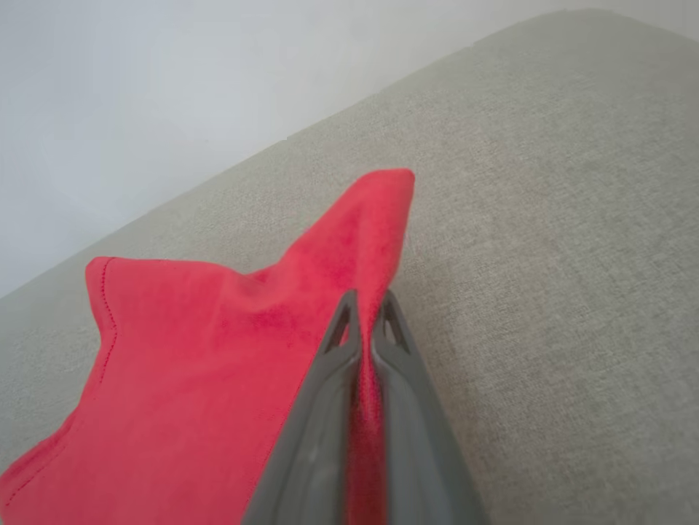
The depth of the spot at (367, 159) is 28 centimeters.
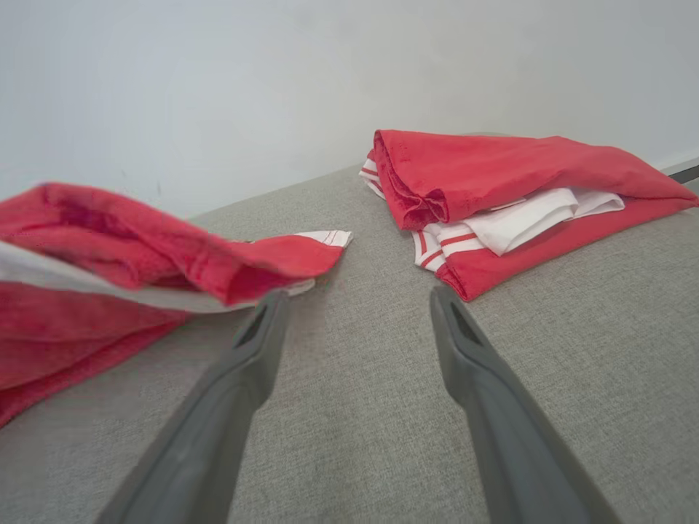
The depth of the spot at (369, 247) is 28 centimeters.
